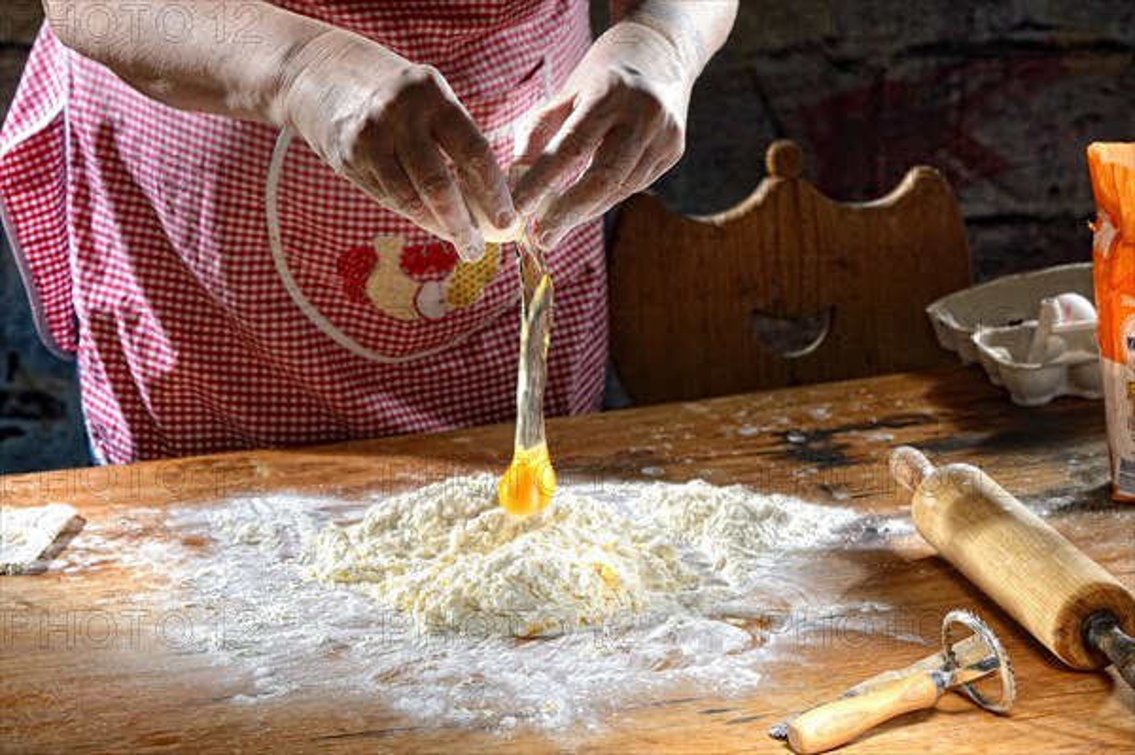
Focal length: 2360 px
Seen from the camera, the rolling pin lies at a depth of 154 cm.
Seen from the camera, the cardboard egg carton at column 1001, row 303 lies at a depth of 212 cm.
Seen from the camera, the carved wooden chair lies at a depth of 228 cm.
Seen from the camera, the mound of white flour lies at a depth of 161 cm.
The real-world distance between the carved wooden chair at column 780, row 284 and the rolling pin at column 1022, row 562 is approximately 78 cm.
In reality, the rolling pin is 6 cm wide.
